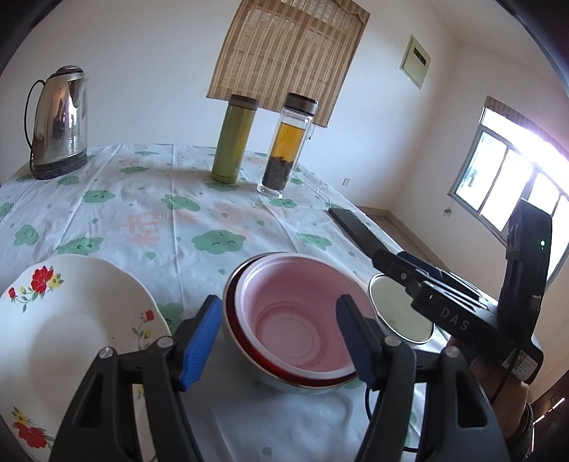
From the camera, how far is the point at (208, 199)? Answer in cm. 35 centimeters
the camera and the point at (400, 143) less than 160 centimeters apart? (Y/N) N
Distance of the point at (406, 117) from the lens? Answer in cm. 209 centimeters
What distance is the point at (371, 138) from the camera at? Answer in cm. 216 centimeters
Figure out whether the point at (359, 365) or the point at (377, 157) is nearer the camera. the point at (359, 365)
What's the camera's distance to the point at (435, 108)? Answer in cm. 212 centimeters
